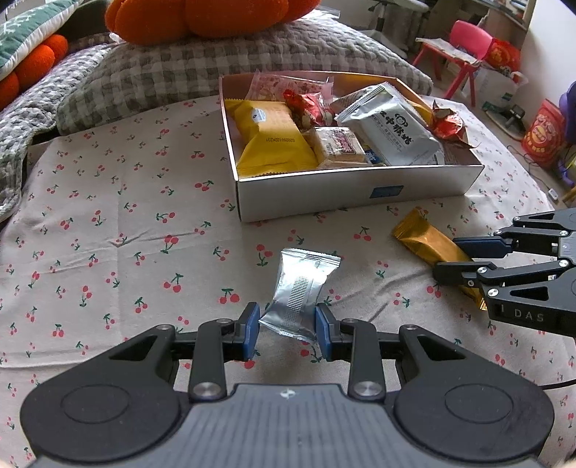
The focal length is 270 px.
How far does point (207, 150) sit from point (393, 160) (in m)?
0.186

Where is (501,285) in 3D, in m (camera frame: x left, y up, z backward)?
(-0.138, -0.032, -0.134)

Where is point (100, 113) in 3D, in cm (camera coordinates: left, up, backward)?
(26.2, 17.2, -28.8)

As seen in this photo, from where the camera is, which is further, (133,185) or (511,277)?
(133,185)

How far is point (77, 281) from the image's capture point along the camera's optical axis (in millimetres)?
179

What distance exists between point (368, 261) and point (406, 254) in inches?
1.42

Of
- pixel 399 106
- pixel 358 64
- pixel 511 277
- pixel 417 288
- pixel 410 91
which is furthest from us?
pixel 358 64

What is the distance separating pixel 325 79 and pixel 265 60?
0.312 ft

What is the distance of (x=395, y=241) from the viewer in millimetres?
218

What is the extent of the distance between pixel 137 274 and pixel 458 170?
301mm

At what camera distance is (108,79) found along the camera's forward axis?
0.897 ft

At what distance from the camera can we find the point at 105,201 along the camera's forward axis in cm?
22.8

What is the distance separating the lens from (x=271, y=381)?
15.4 cm

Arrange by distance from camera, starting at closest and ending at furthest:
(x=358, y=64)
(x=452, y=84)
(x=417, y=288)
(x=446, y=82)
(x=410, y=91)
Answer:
(x=417, y=288) < (x=410, y=91) < (x=358, y=64) < (x=452, y=84) < (x=446, y=82)

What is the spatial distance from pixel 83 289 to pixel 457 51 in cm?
185.0

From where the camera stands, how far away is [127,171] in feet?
0.831

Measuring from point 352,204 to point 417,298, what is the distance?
0.316 ft

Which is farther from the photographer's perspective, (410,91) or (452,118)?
(410,91)

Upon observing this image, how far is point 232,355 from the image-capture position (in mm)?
95

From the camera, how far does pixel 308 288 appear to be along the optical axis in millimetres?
156

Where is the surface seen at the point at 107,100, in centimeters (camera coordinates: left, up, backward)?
(24.8, 18.8, -28.0)

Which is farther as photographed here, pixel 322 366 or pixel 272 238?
pixel 272 238

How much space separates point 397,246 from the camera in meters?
0.215
